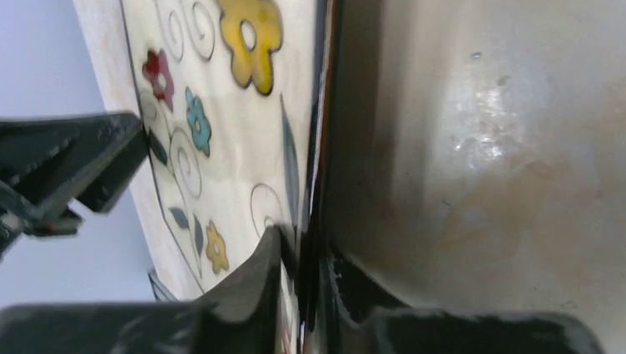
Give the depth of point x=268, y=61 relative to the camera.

5.4 in

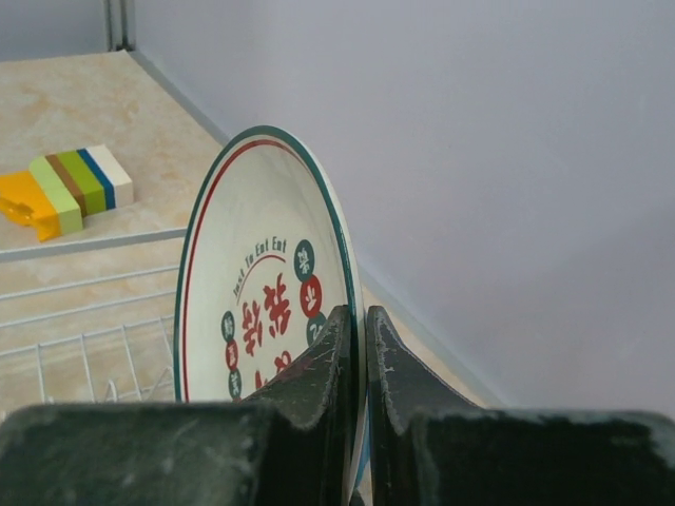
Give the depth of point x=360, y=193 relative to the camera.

20.7 in

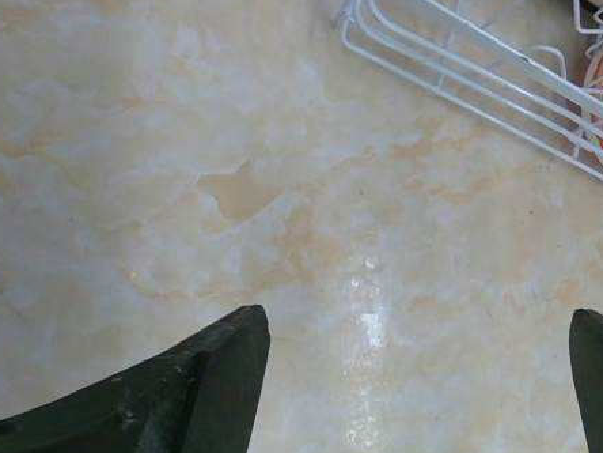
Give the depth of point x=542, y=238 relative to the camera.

14.9 in

